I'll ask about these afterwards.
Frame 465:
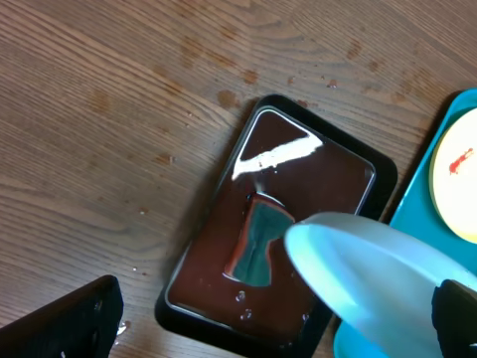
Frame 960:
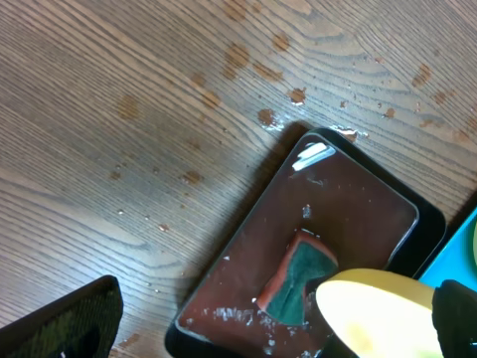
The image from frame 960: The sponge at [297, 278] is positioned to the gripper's right.
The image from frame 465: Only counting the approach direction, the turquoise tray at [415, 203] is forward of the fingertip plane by 30 cm.
